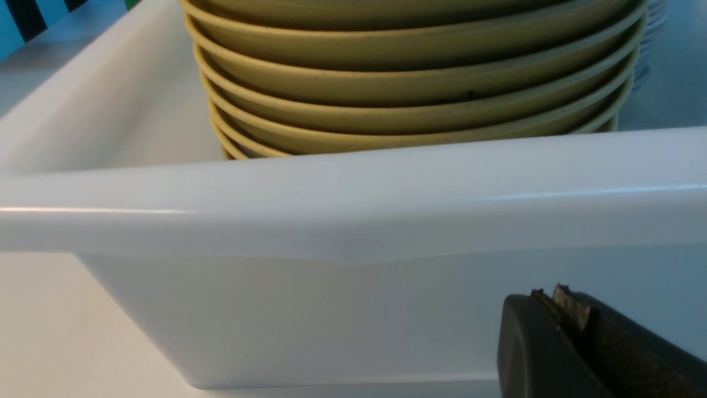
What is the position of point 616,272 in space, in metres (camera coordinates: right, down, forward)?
(0.088, 0.023, 0.170)

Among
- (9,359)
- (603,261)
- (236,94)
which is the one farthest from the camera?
(9,359)

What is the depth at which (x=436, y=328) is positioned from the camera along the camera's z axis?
0.661 ft

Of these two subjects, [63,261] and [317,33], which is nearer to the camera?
[317,33]

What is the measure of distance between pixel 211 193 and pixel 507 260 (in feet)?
0.323

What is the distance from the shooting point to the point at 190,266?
7.10 inches

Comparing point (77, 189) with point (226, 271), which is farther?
point (226, 271)

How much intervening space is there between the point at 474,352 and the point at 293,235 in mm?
123

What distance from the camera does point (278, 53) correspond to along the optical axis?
0.186 metres

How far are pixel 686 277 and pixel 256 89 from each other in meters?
0.172

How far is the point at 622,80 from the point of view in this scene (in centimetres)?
21.0

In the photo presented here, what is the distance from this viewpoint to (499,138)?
19.0 centimetres

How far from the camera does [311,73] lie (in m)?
0.184

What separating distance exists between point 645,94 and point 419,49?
30.4cm

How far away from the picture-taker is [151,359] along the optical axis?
272mm

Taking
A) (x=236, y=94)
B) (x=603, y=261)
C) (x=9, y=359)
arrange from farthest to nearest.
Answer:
(x=9, y=359) > (x=236, y=94) > (x=603, y=261)

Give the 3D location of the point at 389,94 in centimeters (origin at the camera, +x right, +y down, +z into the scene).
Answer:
(1.2, -4.0, 18.3)

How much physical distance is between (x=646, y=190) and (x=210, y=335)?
17.4 cm

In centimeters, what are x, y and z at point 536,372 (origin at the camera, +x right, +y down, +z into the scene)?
(3.1, 2.9, 8.6)

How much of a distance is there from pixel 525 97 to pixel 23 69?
67.9 centimetres

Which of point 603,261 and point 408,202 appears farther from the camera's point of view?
point 603,261

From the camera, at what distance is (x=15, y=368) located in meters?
0.275

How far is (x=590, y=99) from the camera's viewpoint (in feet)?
0.658
